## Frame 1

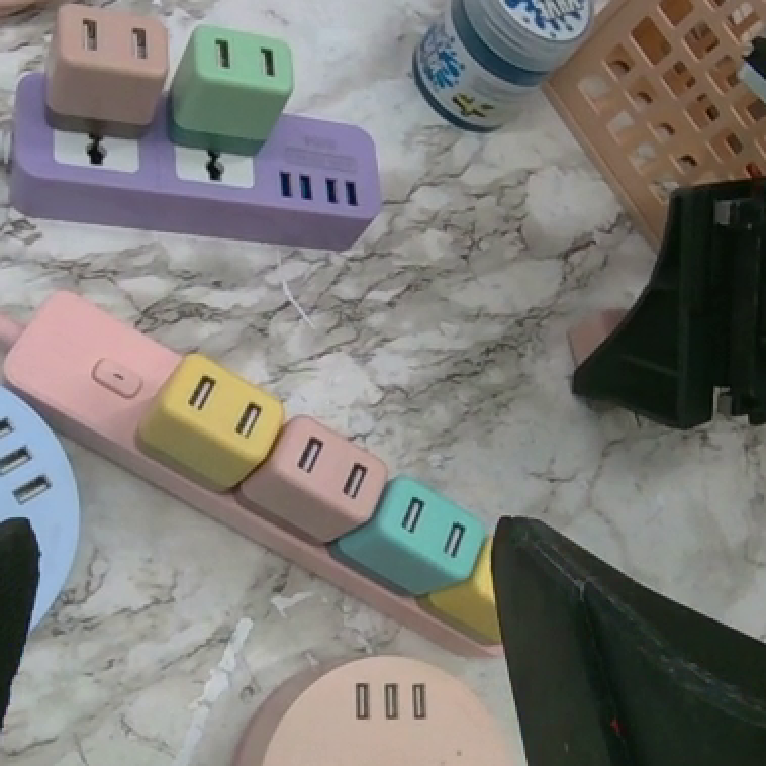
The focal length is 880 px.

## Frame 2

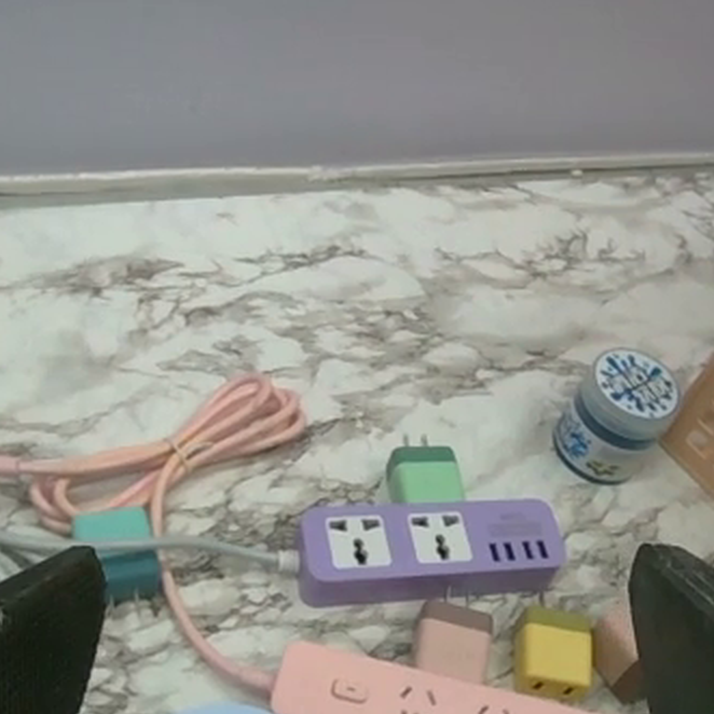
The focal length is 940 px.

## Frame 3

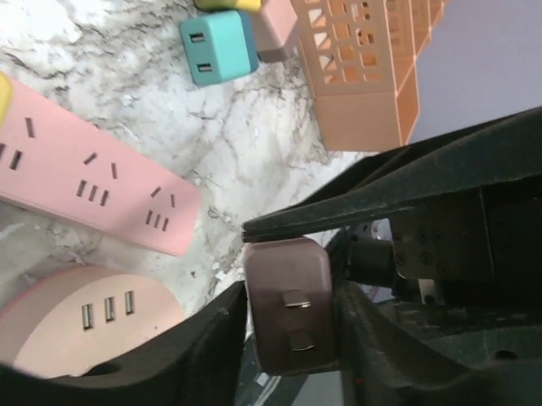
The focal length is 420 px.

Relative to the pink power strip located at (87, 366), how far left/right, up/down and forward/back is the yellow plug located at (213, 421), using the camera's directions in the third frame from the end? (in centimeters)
right: 5.1 / down: 2.1 / back: 3.7

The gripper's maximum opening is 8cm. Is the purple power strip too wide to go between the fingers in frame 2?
no

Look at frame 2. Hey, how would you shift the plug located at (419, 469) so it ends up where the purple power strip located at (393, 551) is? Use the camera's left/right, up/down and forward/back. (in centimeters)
left: 1.5 / down: 4.6 / back: 4.6

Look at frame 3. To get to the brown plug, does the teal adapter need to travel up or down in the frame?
down

